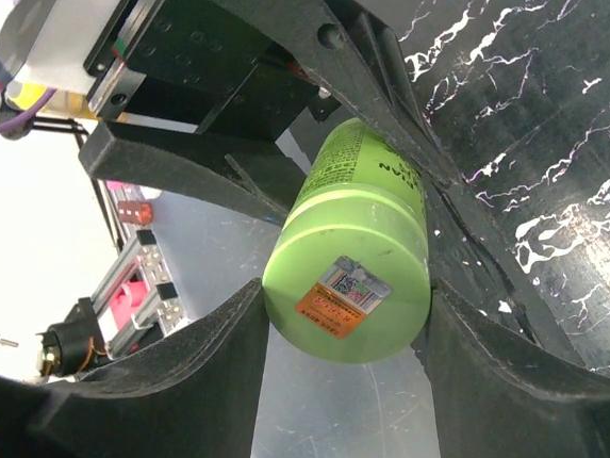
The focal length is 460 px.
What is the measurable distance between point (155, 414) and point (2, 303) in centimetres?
247.7

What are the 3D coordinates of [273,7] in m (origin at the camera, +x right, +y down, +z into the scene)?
(-0.010, -0.068, 0.143)

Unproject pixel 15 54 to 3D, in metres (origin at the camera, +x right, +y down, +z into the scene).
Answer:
(-0.080, -0.048, 0.136)

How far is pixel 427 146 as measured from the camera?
18.1cm

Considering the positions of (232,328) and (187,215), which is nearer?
(232,328)

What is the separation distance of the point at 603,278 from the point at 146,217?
0.726 metres

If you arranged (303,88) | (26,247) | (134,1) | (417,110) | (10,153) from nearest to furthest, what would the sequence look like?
1. (134,1)
2. (417,110)
3. (303,88)
4. (26,247)
5. (10,153)

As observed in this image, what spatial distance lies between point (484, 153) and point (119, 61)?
13.43 inches

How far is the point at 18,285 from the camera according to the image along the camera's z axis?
2236mm

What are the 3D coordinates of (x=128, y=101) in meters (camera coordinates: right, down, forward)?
(-0.064, -0.047, 0.176)

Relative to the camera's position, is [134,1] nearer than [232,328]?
No

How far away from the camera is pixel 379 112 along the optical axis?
17.0cm

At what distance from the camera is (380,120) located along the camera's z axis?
17.1cm

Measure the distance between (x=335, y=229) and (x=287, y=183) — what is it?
0.097m

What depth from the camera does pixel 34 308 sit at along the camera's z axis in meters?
2.229

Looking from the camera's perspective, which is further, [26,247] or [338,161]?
[26,247]

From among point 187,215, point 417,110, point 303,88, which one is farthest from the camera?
point 187,215

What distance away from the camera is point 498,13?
39.5 centimetres

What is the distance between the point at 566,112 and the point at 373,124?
0.907 feet

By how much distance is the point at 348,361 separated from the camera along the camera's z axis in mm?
144

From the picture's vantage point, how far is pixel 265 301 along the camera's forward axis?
0.137 meters

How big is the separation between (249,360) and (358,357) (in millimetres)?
40

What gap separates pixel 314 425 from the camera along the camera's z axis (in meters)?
0.601
